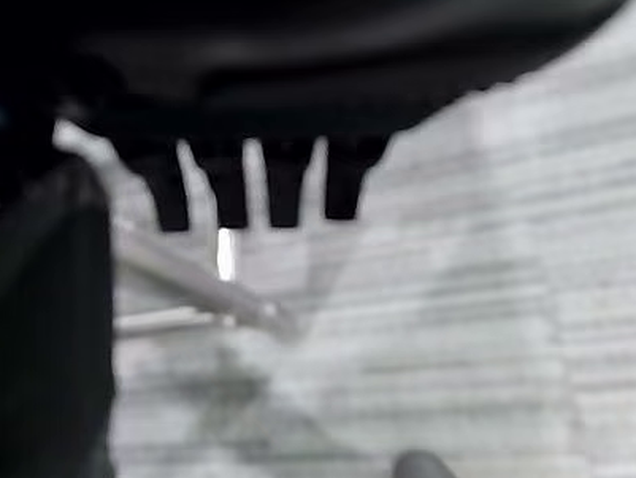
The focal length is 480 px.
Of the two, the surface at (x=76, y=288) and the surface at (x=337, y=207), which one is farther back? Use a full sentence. Given the surface at (x=76, y=288) and the surface at (x=337, y=207), the farther one from the lens is the surface at (x=337, y=207).
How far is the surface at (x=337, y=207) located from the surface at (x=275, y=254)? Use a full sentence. From the surface at (x=337, y=207) to the surface at (x=275, y=254) it is 545 millimeters.
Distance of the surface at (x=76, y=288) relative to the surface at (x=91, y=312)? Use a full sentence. The vector from the surface at (x=91, y=312) to the surface at (x=76, y=288) has a length of 7 millimeters.
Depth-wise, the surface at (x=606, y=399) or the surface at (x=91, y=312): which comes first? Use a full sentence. Comparing the surface at (x=606, y=399) and the surface at (x=91, y=312), the smaller distance from the camera belongs to the surface at (x=91, y=312).
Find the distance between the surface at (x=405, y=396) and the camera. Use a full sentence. By my estimate, the surface at (x=405, y=396) is 578 millimeters from the camera.
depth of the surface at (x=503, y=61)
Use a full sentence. Measured from the camera, the surface at (x=503, y=61) is 64 millimeters away.
